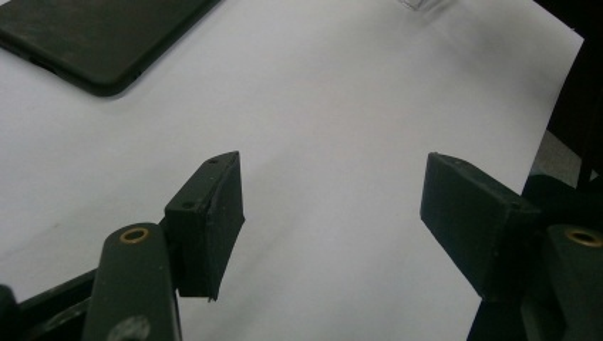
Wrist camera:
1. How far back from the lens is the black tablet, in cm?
17.4 centimeters from the camera.
